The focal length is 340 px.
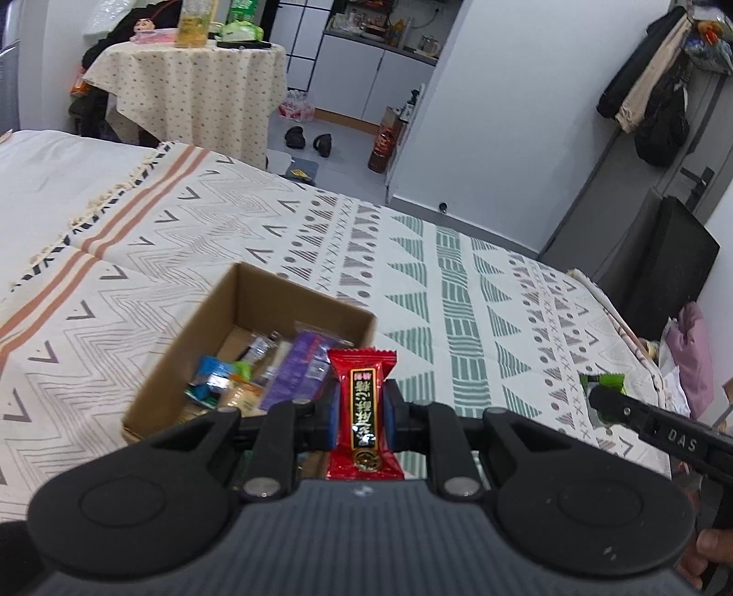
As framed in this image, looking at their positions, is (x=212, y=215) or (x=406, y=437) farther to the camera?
(x=212, y=215)

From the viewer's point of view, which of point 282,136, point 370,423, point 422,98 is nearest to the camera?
point 370,423

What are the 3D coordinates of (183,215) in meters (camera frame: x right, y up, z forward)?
(-0.318, 0.160, 0.533)

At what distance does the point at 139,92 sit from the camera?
585 millimetres

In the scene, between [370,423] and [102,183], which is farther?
[102,183]

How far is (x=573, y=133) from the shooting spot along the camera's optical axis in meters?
1.288

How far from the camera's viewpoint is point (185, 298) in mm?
400

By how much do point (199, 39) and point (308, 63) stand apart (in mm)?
2554

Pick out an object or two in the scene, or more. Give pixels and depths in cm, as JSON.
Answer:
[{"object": "bedspread", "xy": [412, 256], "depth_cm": 62.5}, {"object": "green bag", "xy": [614, 381], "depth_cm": 19.3}, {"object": "open cardboard box", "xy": [192, 366], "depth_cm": 29.3}, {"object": "red snack packet", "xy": [363, 412], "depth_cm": 13.1}]

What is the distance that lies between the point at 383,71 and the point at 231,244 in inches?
96.49

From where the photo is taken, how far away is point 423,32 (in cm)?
225.8

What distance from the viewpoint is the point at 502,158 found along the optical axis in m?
1.470

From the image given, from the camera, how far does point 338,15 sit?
209.1 centimetres

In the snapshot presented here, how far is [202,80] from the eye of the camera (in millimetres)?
632

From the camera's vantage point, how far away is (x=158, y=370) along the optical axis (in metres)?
0.229

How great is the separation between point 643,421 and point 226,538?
208 mm

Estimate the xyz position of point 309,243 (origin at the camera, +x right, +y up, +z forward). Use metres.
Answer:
(-0.090, 0.106, 0.575)

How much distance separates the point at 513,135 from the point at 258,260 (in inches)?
57.09
